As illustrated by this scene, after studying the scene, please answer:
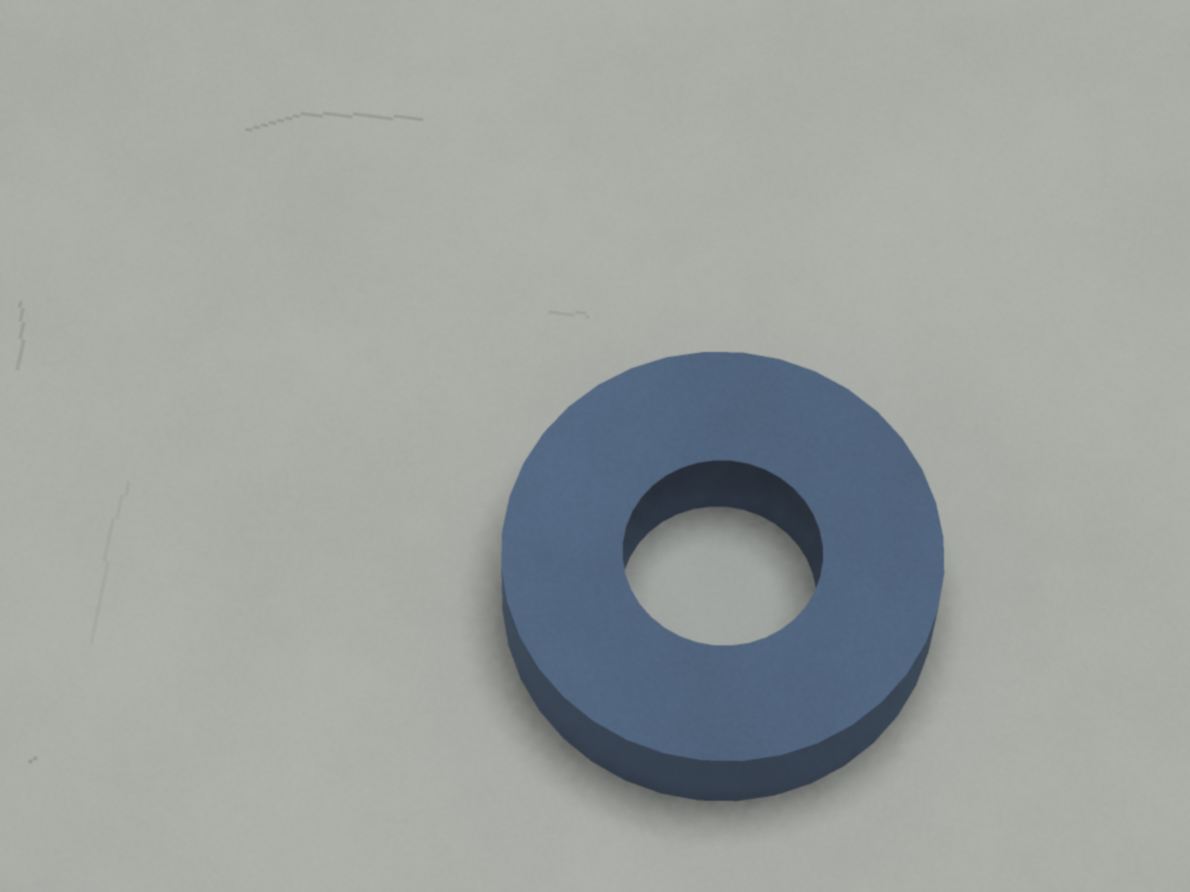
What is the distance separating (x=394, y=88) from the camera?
72.7 centimetres

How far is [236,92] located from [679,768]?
149 millimetres

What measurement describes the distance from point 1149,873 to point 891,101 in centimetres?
14.4

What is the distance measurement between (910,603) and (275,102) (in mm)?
146

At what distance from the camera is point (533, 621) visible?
66.7cm

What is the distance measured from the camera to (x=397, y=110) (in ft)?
2.379

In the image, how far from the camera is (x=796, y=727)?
0.660 metres

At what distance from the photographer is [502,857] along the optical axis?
0.671 meters

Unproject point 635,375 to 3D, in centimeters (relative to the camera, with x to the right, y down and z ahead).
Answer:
(0.7, -1.2, 68.4)

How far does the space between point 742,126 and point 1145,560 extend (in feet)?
0.340

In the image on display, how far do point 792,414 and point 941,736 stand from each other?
0.057 metres

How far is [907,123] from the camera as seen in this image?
0.725 metres

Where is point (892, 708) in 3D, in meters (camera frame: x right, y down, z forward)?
(0.048, 0.042, 0.673)

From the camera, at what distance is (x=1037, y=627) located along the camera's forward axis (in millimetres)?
687

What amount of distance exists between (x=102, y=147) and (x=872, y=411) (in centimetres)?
14.3

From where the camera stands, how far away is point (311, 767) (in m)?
0.676

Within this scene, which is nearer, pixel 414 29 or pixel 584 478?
pixel 584 478

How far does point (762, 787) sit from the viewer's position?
67.1 cm

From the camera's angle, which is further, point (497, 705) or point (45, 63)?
point (45, 63)

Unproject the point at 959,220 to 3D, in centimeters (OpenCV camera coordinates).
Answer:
(6.2, -3.8, 71.8)
